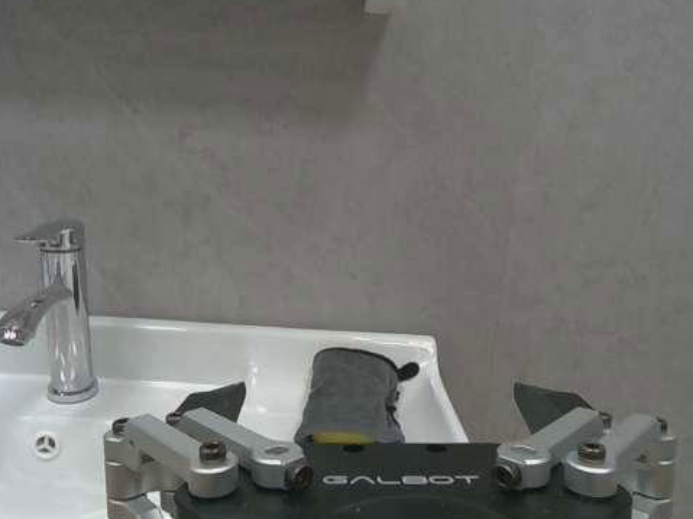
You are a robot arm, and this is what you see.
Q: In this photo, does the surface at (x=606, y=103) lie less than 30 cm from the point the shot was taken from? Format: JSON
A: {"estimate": false}
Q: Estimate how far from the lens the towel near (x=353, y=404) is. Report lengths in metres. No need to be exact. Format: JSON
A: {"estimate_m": 0.54}
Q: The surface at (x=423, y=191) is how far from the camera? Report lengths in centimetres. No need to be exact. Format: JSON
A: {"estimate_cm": 66}
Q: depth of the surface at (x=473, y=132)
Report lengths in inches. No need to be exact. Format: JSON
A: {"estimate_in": 26}
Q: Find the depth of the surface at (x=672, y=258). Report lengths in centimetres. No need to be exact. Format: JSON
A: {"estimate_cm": 69}
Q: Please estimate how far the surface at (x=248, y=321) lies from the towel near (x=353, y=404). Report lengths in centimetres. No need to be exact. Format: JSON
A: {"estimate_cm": 20}
